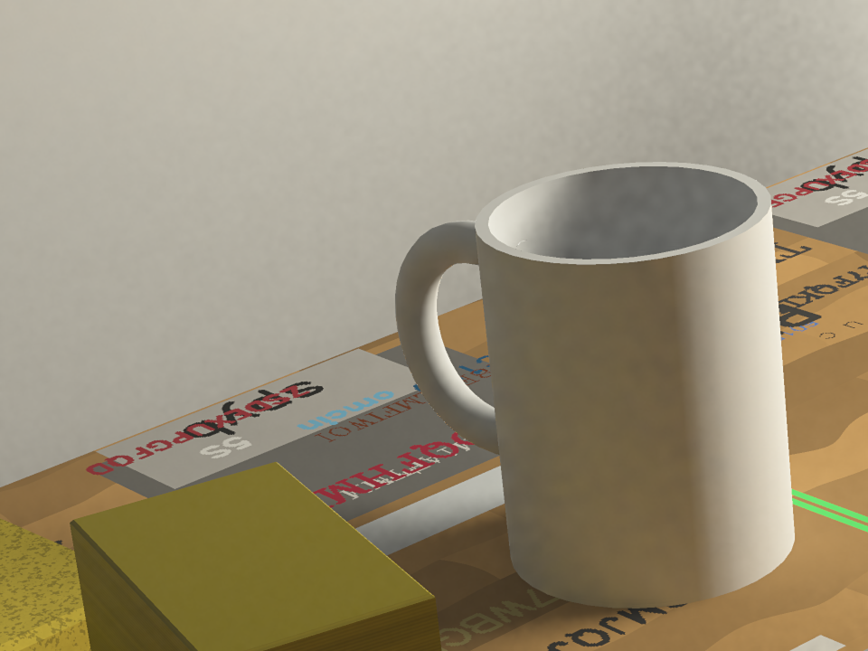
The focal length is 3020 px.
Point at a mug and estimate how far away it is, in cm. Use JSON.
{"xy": [621, 378], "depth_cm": 64.8}
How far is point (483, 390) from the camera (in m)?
0.794
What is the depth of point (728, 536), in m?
0.666
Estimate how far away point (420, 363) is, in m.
0.720
